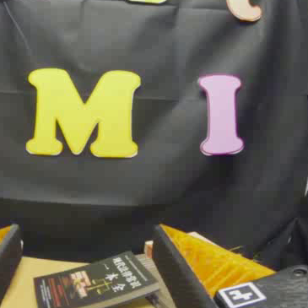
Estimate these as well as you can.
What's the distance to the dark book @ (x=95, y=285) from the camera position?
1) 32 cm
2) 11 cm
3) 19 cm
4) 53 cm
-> 4
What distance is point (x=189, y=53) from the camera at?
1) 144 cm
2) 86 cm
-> 2
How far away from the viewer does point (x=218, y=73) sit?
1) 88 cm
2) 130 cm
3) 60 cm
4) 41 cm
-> 1
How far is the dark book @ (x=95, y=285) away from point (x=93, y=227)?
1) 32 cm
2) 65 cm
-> 1
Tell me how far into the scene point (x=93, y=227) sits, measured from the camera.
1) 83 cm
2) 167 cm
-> 1
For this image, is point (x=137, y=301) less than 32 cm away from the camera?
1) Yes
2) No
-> 2
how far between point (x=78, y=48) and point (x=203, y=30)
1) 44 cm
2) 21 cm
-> 1
